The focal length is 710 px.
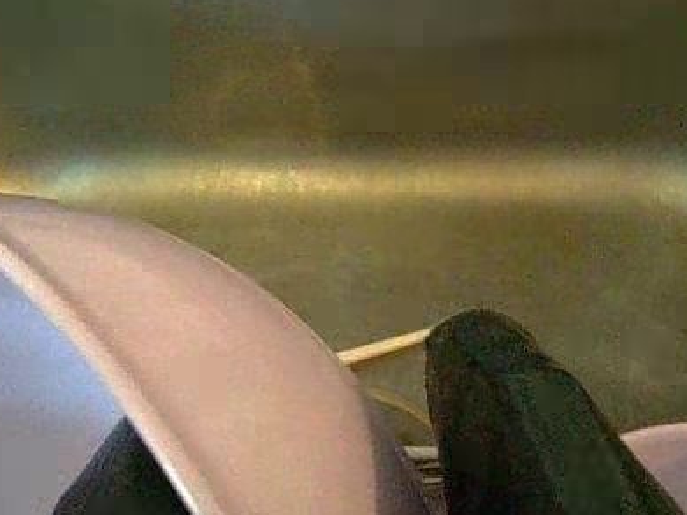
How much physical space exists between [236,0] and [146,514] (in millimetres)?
224

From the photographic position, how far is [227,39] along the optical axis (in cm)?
26.2

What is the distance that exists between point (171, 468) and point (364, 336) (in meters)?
0.223

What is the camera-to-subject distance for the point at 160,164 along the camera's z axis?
295 millimetres

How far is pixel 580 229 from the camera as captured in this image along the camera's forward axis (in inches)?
11.91

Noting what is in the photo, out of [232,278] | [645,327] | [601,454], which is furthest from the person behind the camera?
[645,327]

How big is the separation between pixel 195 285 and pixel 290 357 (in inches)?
0.51

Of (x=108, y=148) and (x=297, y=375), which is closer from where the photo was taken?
(x=297, y=375)

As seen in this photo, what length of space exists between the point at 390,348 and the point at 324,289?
1.44 inches

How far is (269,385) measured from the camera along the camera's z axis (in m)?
0.069

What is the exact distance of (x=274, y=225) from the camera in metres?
0.299

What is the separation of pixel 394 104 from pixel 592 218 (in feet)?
0.317

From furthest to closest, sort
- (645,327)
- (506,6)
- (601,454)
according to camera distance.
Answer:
(645,327) > (506,6) > (601,454)

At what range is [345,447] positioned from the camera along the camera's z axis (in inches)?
2.80

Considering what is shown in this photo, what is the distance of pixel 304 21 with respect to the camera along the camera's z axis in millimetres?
256

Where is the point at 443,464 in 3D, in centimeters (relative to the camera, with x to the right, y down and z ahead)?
(1.2, 2.4, 8.3)

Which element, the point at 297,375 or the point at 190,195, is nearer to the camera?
the point at 297,375

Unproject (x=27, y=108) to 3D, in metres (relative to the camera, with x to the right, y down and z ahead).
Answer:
(-0.124, -0.059, 0.268)

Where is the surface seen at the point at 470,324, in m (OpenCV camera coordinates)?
(0.016, 0.008, 0.090)

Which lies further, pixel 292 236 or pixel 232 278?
pixel 292 236

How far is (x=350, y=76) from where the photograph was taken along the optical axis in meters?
0.273

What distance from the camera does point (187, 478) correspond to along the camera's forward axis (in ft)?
0.186

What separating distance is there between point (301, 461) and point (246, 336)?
1.5cm
